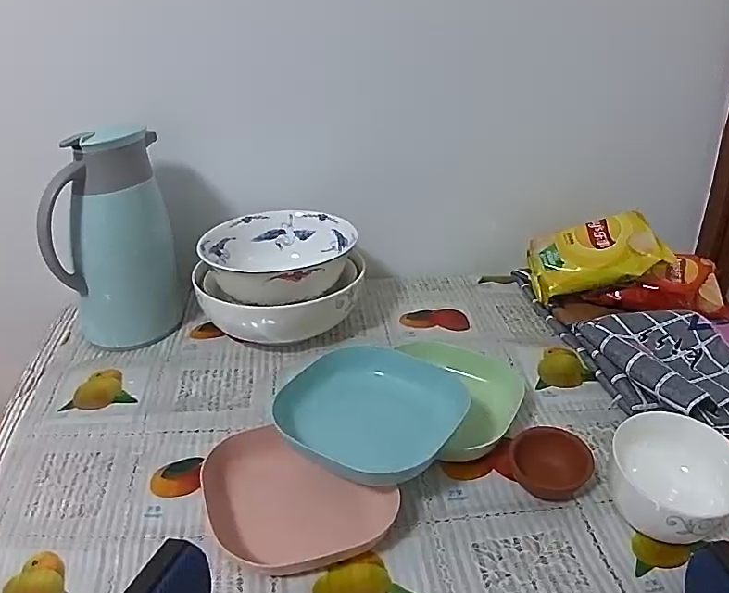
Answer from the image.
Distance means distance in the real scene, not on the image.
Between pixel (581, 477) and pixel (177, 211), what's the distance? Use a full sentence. The actual distance between pixel (581, 477) and pixel (177, 211) is close to 56.4 cm.
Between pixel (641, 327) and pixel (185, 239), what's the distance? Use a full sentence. The actual distance between pixel (641, 327) and pixel (185, 239) is close to 56.8 cm.
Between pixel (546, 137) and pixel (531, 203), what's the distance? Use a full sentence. The actual distance between pixel (546, 137) and pixel (531, 203) is close to 9.7 cm.
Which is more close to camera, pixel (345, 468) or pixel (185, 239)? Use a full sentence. The nearer to the camera, of pixel (345, 468) and pixel (185, 239), is pixel (345, 468).
